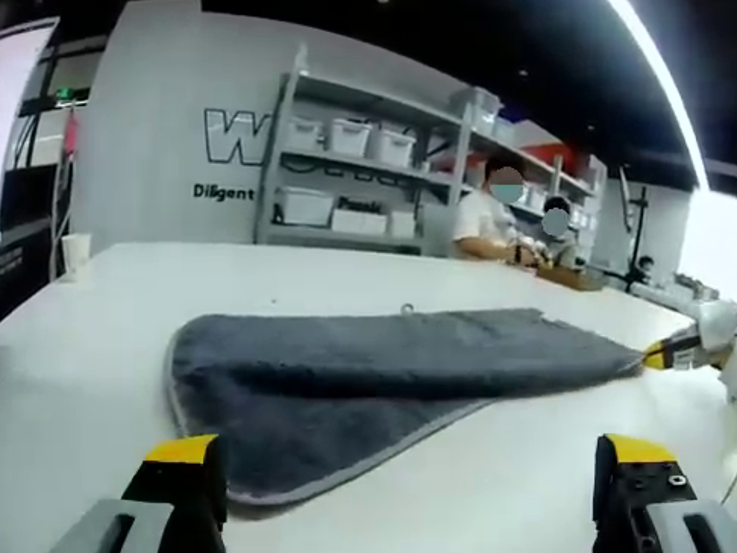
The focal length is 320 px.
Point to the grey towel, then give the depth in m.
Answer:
(370, 384), 0.276 m

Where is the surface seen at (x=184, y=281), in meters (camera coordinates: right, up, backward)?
(-0.360, -0.002, -0.553)

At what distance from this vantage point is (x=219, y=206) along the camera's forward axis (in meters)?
2.426

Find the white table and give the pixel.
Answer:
[52,391]

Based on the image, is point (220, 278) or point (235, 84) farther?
point (235, 84)

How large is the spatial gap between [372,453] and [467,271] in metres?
0.992

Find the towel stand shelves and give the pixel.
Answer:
[355, 164]

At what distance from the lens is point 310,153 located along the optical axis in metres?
2.055

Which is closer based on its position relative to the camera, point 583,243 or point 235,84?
point 235,84

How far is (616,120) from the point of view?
2.899 meters

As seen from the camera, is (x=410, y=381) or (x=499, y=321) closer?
(x=410, y=381)

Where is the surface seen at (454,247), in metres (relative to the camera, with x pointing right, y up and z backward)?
(0.467, 0.162, -1.721)

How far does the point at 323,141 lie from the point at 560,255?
6.577 feet

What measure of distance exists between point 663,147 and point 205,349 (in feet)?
18.121

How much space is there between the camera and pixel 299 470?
0.572 feet

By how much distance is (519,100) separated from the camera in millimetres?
3327

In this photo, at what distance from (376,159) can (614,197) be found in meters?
5.300

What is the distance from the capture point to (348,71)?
8.444 ft

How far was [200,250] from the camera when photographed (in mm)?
846

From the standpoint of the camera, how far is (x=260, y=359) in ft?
0.988
